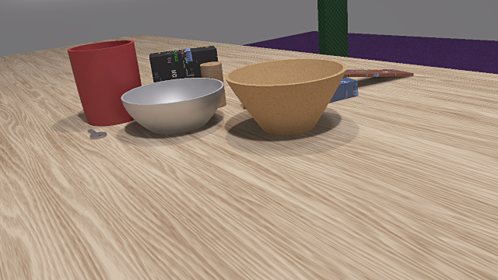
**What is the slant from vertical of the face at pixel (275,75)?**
28 deg.

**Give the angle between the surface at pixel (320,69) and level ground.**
63 deg.

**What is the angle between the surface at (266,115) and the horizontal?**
59 deg.

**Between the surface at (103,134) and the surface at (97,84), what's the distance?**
7.7 centimeters.

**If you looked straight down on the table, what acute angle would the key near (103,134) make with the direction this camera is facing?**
51 deg.

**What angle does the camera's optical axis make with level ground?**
21 deg.

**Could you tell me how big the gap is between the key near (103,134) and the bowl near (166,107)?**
4.5 centimeters.

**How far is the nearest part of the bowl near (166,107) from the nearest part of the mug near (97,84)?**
1.2 centimeters.

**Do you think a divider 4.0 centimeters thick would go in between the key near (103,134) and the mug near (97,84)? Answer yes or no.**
No.

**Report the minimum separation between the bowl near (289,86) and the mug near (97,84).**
17.0 centimeters.

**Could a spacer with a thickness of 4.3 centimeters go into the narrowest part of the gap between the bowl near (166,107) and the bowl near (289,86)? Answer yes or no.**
No.

